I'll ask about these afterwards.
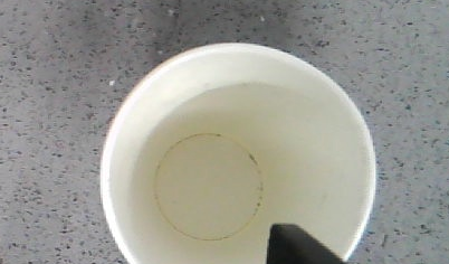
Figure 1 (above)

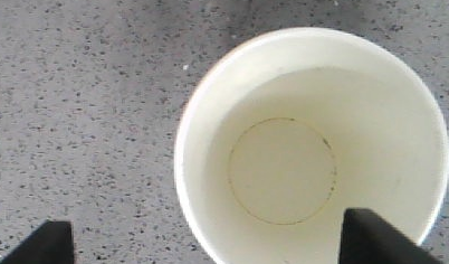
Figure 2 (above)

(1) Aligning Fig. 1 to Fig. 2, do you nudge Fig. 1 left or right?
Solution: Right.
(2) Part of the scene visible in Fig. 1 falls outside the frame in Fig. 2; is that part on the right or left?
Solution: Right.
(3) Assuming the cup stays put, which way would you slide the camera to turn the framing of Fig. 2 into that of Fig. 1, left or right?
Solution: Right.
